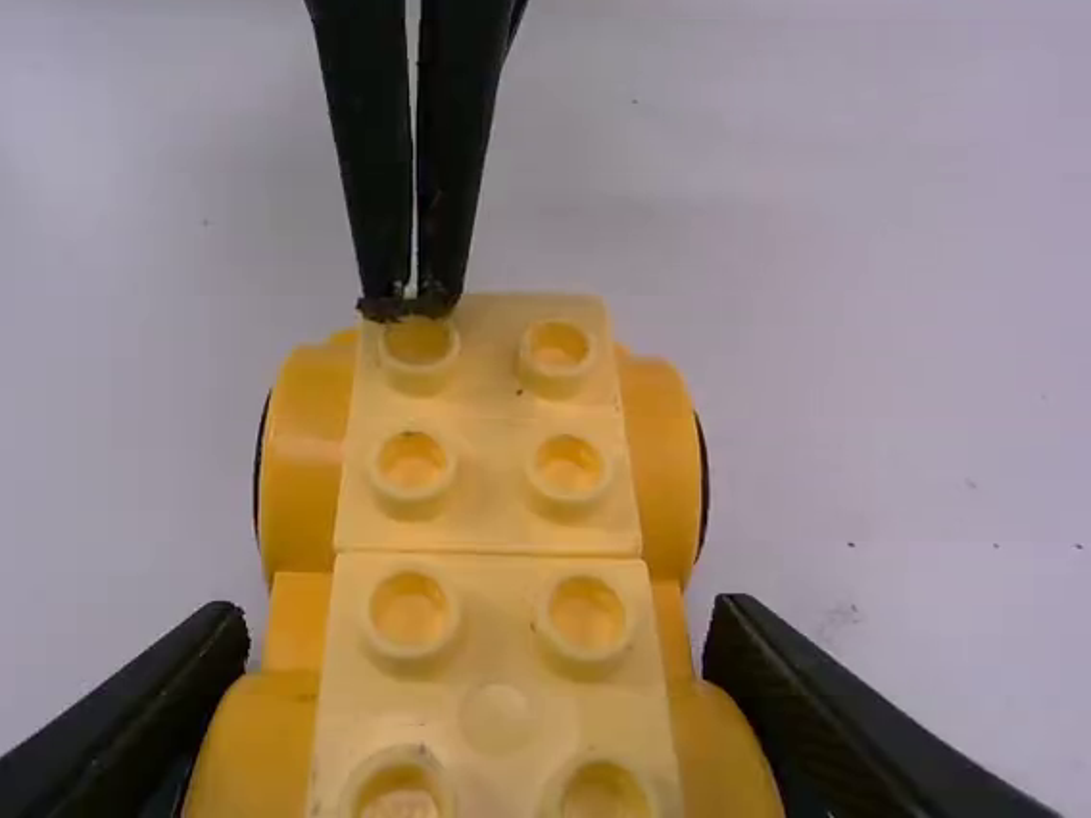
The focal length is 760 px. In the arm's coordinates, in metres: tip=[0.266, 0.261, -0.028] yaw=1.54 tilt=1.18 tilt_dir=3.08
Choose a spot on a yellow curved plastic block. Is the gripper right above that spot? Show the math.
Yellow curved plastic block: pixel (486, 425)
Going straight down, the gripper lands at: (484, 642)
Error right in the picture ≈ -0.001 m
Error up in the picture ≈ 0.013 m
Picture right, in the arm's axes = (cos(yaw), sin(yaw)) = (cos(1.54), sin(1.54)) = (0.031, 1.000)
Picture up, in the arm's axes = (-sin(yaw), cos(yaw)) = (-1.000, 0.031)
Move = error right * picture right + error up * picture up = -0.001 * (0.031, 1.000) + 0.013 * (-1.000, 0.031) = (-0.013, -0.001) m
Target = tip + move = (0.266, 0.261) + (-0.013, -0.001) = (0.253, 0.260) m
Length of the move = sqrt((-0.013)^2 + (-0.001)^2) = 0.013 m
Lined up (within 0.02 m)? 0.013 < 0.02, so yes
